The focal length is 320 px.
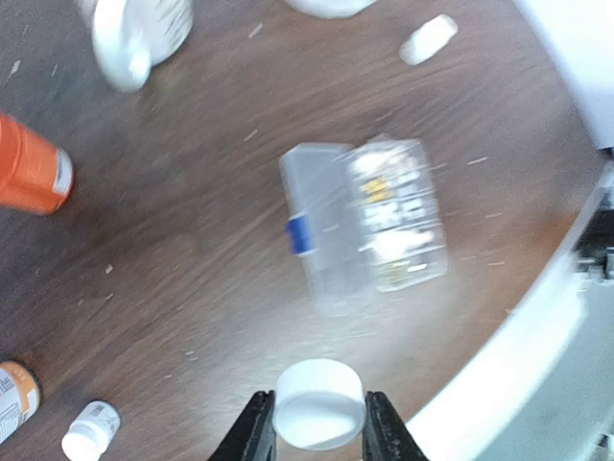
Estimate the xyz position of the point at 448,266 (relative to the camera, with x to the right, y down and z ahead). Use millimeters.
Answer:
(137, 27, 313)

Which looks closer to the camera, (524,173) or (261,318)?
(261,318)

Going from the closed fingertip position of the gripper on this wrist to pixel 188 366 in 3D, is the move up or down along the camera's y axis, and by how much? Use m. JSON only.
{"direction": "down", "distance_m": 0.051}

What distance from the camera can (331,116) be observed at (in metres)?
0.28

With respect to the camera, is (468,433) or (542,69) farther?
(542,69)

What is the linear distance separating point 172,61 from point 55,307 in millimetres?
239

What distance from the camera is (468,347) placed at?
31.9 centimetres

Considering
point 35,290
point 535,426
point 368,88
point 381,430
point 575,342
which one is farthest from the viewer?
point 575,342

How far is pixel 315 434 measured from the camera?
82 mm

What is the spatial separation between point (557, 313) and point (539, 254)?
0.10m

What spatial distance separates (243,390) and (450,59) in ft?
1.40

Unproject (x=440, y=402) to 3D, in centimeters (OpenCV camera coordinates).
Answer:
(13.7, 17.8, 30.5)

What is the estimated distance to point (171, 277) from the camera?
23.9 cm

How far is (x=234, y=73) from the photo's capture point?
260 mm

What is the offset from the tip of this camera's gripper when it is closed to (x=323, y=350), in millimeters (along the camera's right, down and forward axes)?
(6, 43, 179)

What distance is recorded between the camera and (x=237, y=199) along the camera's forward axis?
0.844ft

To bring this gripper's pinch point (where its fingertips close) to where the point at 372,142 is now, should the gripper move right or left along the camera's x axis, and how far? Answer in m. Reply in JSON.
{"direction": "right", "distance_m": 0.053}

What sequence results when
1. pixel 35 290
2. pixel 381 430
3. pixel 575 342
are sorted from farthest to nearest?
pixel 575 342 > pixel 35 290 > pixel 381 430

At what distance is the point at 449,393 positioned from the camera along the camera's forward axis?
30.9 cm

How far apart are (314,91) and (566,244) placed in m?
0.41

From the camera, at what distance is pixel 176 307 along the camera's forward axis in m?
0.24

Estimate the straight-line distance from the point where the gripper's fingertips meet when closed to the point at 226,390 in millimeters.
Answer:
186

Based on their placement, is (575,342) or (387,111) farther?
(575,342)

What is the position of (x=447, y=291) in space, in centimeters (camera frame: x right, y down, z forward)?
(13.6, 5.3, 31.2)

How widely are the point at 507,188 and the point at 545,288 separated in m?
0.15

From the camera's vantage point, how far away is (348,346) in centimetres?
27.9

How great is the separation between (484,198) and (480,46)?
0.23m
